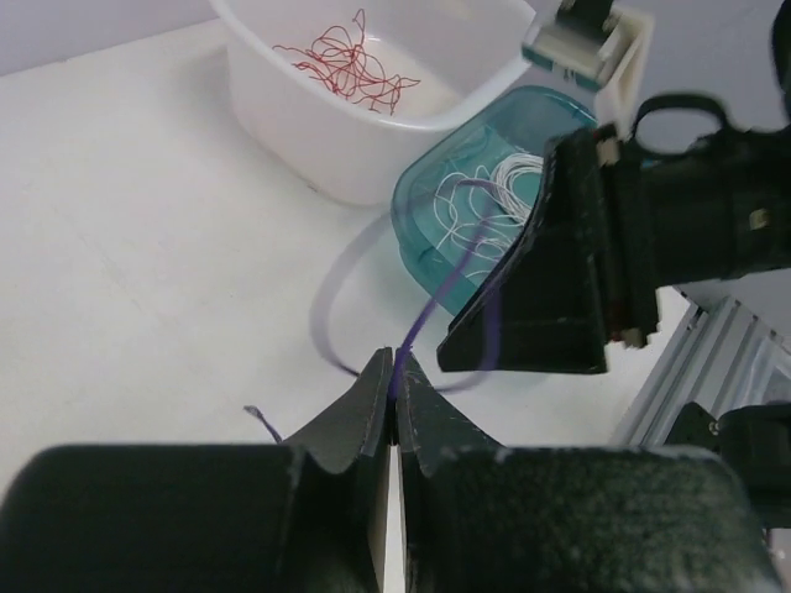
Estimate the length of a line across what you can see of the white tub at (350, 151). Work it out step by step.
Real size ≈ 27.6 cm
Edge pixels: (232, 102), (490, 102)
Size in pixels = 490 - 232 = 258 px
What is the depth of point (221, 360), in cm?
41.9
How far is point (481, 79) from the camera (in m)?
0.66
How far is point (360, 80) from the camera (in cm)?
64.3
